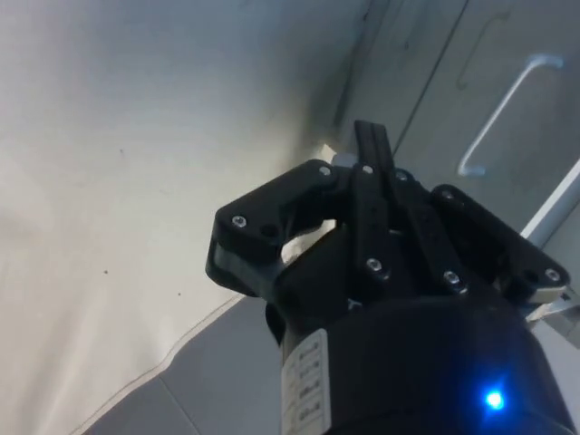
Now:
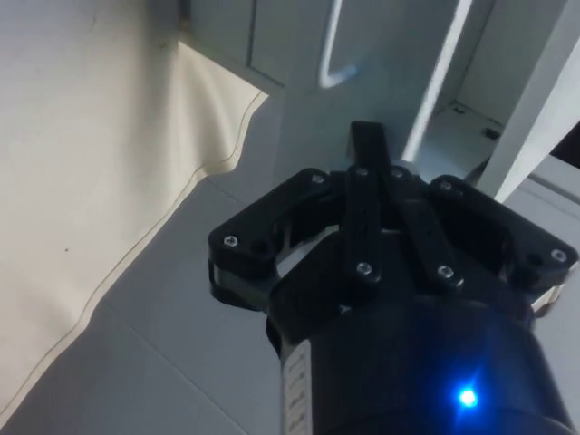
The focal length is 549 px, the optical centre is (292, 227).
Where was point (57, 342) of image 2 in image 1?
[139, 376]
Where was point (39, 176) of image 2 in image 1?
[189, 228]
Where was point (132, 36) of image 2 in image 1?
[295, 133]
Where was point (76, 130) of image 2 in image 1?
[229, 197]
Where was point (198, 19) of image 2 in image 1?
[347, 129]
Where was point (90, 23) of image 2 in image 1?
[271, 117]
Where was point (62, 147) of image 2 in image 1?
[214, 209]
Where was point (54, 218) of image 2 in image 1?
[184, 266]
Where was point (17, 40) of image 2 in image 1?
[220, 121]
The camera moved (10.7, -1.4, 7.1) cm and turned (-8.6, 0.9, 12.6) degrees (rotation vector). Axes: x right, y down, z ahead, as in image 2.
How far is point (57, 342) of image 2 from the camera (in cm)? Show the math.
In image 1: (139, 376)
Lens distortion: small
With the camera's turn undone = (139, 376) rotated by (8.6, -0.9, -12.6) degrees = (161, 321)
Parallax in x = 161 - 57 = 104 px
Pixels from centre = 161 - 292 = -131 px
Depth = (focal length * move right - pixels from centre * move ahead) / parallax = (549 * 10.7 - (-131) * 7.1) / 104 = (5874.3 - (-930.1)) / 104 = 6804.4 / 104 = 65.4 cm
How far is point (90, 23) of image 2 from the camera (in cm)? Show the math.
In image 1: (271, 117)
Lens distortion: small
With the camera's turn undone = (271, 117) rotated by (8.6, -0.9, -12.6) degrees = (228, 37)
Parallax in x = 228 - 90 = 138 px
Pixels from centre = 228 - 292 = -64 px
Depth = (focal length * move right - pixels from centre * move ahead) / parallax = (549 * 10.7 - (-64) * 7.1) / 138 = (5874.3 - (-454.4)) / 138 = 6328.7 / 138 = 45.9 cm
